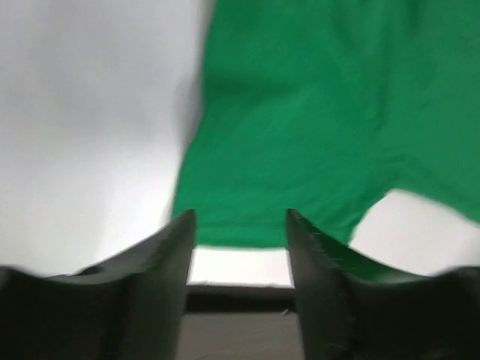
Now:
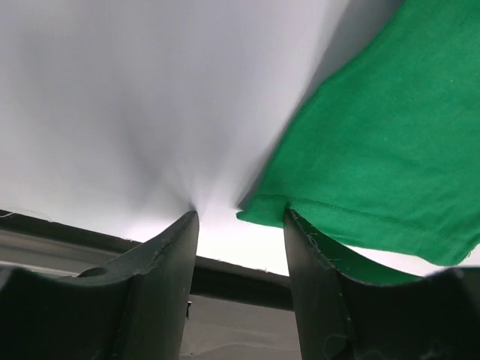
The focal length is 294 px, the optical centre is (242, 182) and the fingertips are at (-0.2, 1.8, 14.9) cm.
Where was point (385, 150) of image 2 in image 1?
[248, 181]
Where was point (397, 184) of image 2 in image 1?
[270, 201]
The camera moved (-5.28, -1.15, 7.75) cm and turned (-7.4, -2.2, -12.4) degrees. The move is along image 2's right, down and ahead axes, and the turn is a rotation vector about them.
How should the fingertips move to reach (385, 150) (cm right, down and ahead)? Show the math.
Same point in image 1: (248, 181)
Lens distortion: small
With the camera's turn undone = (248, 181) rotated by (7.4, 2.2, 12.4) degrees = (264, 146)
Disparity in x = 264 - 385 = -121 px
Pixels from centre = 264 - 242 = 22 px
Depth = (focal length × move right - pixels from centre × move ahead) / disparity = (294 × (-5.28) - 22 × 7.75) / (-121) = (-1552.32 - 170.5) / (-121) = -1722.82 / (-121) = 14.2 cm
Right of the camera = (x - centre x) × depth / focal length = (385 - 242) × 14.2 / 294 = 6.9 cm
Down from the camera = (y - centre y) × depth / focal length = (150 - 182) × 14.2 / 294 = -1.5 cm
From the fingertips = (right, down, depth) - fingertips = (6.9, -1.5, 14.2) - (-0.2, 1.8, 14.9) = (7.1, -3.3, -0.7) cm
Between the fingers? no
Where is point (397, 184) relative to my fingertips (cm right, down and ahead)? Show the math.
Same point in image 1: (270, 201)
Lens distortion: small
With the camera's turn undone = (270, 201) rotated by (7.4, 2.2, 12.4) degrees = (281, 170)
Disparity in x = 281 - 397 = -116 px
Pixels from centre = 281 - 242 = 39 px
Depth = (focal length × move right - pixels from centre × move ahead) / disparity = (294 × (-5.28) - 39 × 7.75) / (-116) = (-1552.32 - 302.25) / (-116) = -1854.57 / (-116) = 16.0 cm
Right of the camera = (x - centre x) × depth / focal length = (397 - 242) × 16.0 / 294 = 8.4 cm
Down from the camera = (y - centre y) × depth / focal length = (184 - 182) × 16.0 / 294 = 0.1 cm
From the fingertips = (right, down, depth) - fingertips = (8.4, 0.1, 16.0) - (-0.2, 1.8, 14.9) = (8.6, -1.7, 1.1) cm
Between the fingers? no
